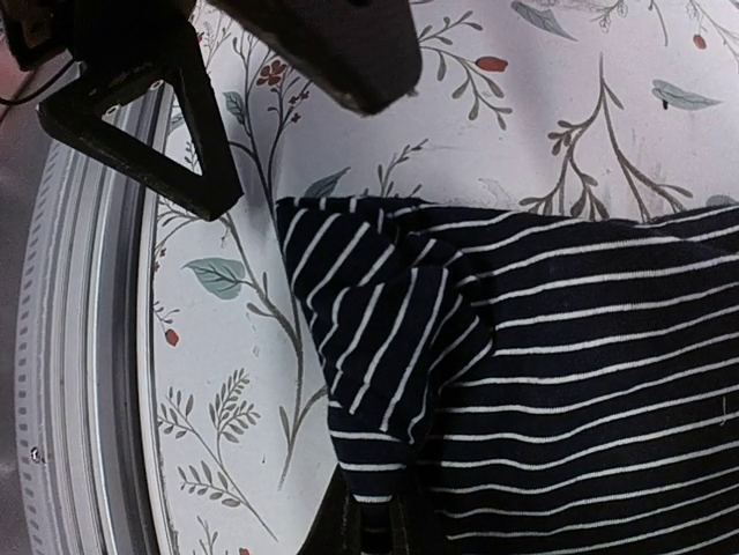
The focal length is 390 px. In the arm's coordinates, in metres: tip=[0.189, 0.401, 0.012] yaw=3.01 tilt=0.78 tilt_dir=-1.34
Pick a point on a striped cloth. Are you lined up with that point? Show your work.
Striped cloth: pixel (539, 364)
Going straight down, the gripper lands at: (384, 470)
Gap right in the image ≈ 0.042 m
Gap up in the image ≈ 0.027 m
Image right, in the arm's axes = (cos(yaw), sin(yaw)) = (cos(3.01), sin(3.01)) = (-0.991, 0.131)
Image up, in the arm's axes = (-sin(yaw), cos(yaw)) = (-0.131, -0.991)
Move = gap right * image right + gap up * image up = 0.042 * (-0.991, 0.131) + 0.027 * (-0.131, -0.991) = (-0.045, -0.021) m
Target = tip + move = (0.189, 0.401) + (-0.045, -0.021) = (0.144, 0.380) m
Distance to move = sqrt((-0.045)^2 + (-0.021)^2) = 0.050 m
Lined up (within 0.02 m)? 0.050 >= 0.02, so no
